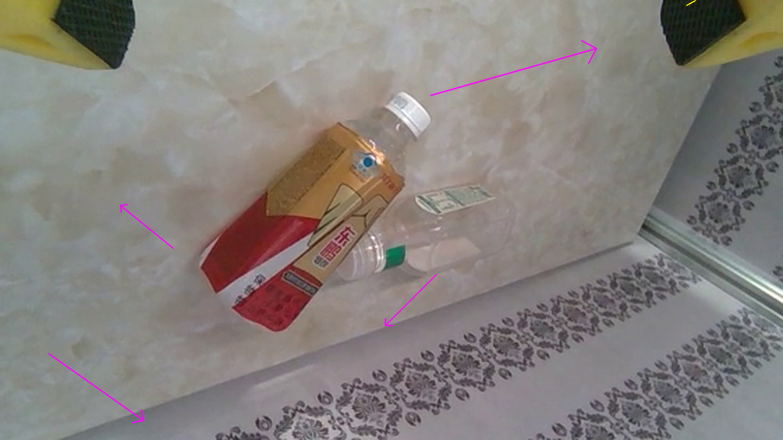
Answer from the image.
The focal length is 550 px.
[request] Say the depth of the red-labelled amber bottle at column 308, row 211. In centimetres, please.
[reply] 34.4
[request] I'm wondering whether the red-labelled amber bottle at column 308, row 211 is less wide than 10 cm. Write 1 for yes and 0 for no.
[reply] 1
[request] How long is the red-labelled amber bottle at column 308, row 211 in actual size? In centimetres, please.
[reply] 17.8
